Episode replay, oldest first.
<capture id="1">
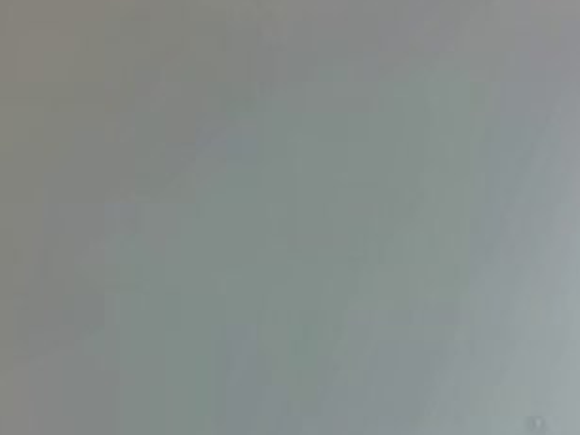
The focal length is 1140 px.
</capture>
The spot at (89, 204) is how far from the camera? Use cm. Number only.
45.5
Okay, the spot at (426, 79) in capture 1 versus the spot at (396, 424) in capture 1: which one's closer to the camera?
spot at (396, 424) in capture 1
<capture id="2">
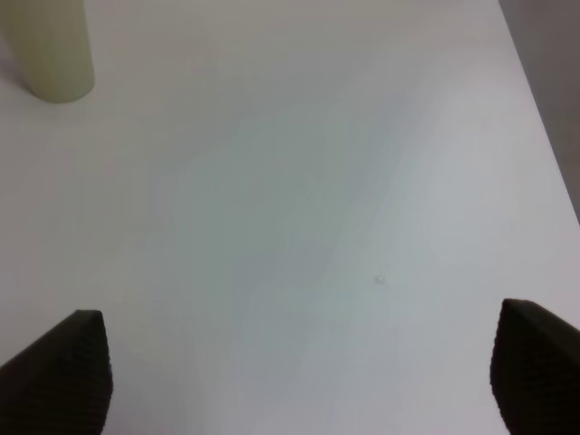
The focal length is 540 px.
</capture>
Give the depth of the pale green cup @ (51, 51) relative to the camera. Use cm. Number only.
41.7
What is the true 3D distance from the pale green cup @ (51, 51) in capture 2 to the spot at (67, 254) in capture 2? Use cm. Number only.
15.5
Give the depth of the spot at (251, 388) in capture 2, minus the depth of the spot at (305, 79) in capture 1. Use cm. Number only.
-15.9
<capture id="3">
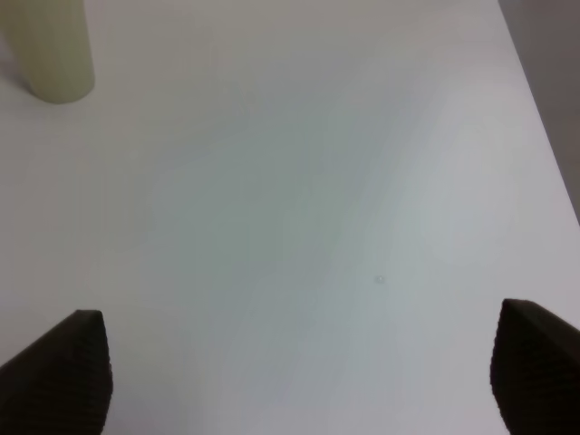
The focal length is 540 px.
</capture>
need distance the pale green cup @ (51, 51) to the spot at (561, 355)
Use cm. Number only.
42.1
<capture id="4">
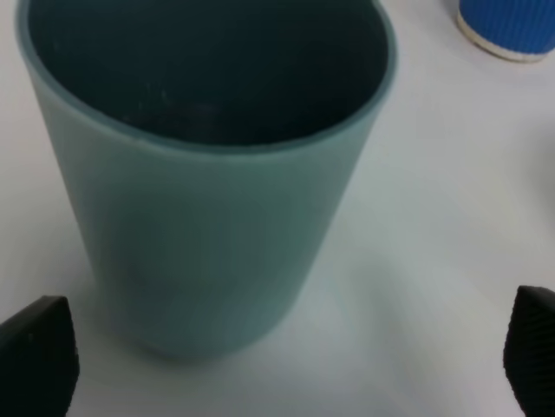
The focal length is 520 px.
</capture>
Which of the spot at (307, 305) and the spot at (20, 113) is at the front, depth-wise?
spot at (307, 305)
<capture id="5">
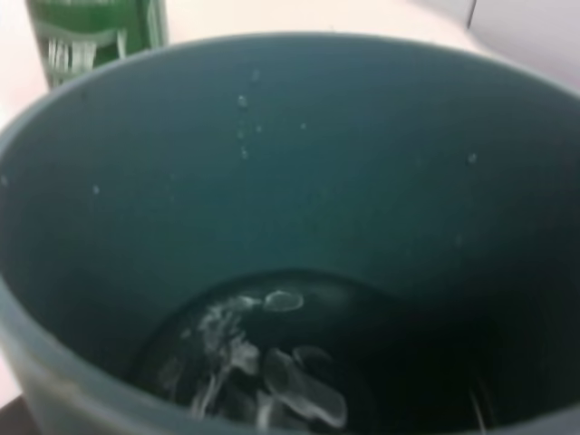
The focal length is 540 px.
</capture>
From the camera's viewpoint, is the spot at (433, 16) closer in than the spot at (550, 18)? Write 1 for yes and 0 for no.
0
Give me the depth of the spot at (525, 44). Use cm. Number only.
52.0
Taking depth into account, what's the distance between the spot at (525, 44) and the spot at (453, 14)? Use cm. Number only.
9.2
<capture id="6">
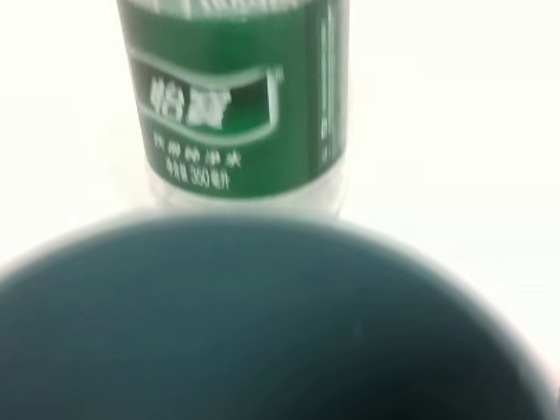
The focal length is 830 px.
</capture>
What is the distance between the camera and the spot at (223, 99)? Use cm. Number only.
21.0
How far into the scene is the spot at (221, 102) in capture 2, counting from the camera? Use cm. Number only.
50.6
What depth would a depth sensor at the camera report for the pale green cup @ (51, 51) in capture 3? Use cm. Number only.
41.7
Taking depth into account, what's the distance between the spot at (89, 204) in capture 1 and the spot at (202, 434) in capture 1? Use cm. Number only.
11.2
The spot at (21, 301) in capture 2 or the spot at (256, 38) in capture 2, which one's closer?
spot at (21, 301) in capture 2
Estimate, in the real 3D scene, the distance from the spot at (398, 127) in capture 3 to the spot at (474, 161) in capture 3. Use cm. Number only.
7.6
